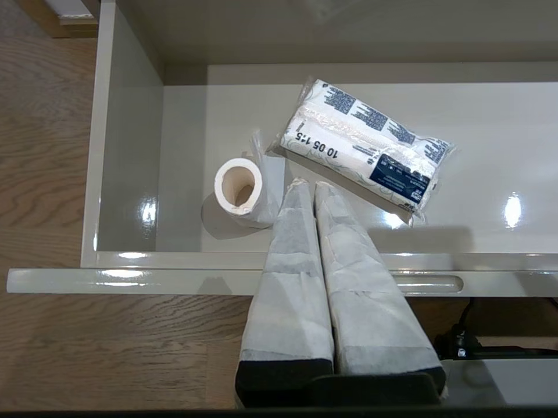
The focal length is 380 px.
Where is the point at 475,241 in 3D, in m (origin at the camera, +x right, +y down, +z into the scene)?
(0.254, 0.042, 0.489)

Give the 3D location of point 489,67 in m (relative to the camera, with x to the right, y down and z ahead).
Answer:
(0.290, -0.196, 0.525)

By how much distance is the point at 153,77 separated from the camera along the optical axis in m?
0.487

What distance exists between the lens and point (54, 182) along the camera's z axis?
929 millimetres

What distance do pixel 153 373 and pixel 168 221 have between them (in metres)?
0.514

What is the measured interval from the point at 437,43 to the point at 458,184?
181 millimetres

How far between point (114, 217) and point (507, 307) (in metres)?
0.855

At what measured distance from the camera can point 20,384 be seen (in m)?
0.846

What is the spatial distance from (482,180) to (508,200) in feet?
0.137

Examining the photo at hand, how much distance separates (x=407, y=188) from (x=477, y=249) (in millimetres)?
123

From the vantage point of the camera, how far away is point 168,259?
33.6 centimetres

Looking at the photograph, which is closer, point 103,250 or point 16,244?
point 103,250

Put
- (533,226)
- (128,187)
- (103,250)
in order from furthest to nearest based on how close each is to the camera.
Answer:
(533,226)
(128,187)
(103,250)

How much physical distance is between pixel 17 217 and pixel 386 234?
2.895ft

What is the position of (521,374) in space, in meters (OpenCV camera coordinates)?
(0.380, 0.261, 0.589)

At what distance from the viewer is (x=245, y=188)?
1.491ft

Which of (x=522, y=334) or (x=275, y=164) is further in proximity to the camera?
(x=522, y=334)

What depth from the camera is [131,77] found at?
41.5cm

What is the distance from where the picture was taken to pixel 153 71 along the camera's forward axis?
48.7cm

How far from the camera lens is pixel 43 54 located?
39.11 inches

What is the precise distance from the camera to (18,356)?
85.7 cm

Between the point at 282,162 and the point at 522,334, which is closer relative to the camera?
the point at 282,162

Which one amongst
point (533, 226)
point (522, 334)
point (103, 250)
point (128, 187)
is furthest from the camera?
point (522, 334)
